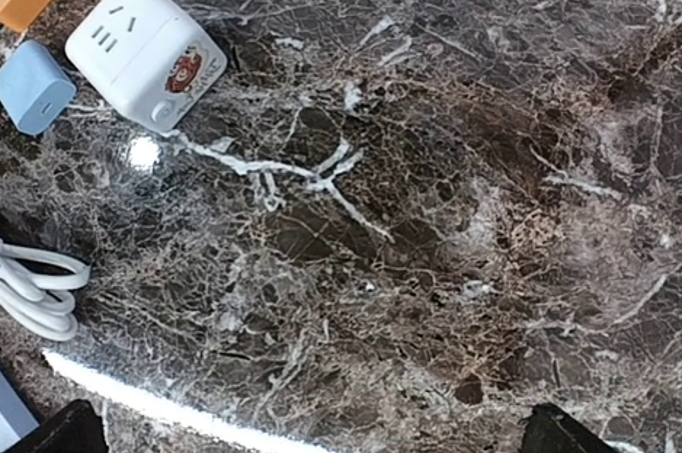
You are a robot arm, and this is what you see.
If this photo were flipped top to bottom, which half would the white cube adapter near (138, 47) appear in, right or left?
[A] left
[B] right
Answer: A
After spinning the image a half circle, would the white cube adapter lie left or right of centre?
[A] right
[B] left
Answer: A
